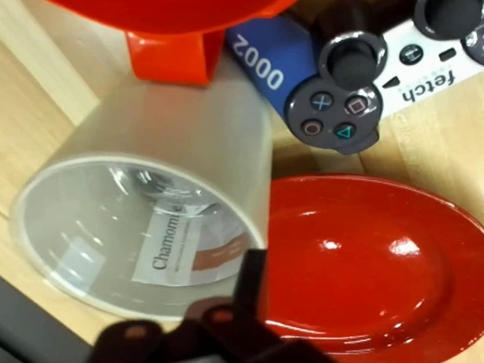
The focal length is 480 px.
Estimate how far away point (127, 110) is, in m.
0.185
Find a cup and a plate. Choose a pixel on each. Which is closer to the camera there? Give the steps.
Cup: at (139, 211), depth ≈ 25.1 cm
Plate: at (387, 266), depth ≈ 36.8 cm
Comparison: 25.1 < 36.8
Closer to the camera: cup
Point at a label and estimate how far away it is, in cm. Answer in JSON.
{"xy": [194, 247], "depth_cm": 24.8}
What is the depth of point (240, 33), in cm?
22.1
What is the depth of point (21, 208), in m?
0.179
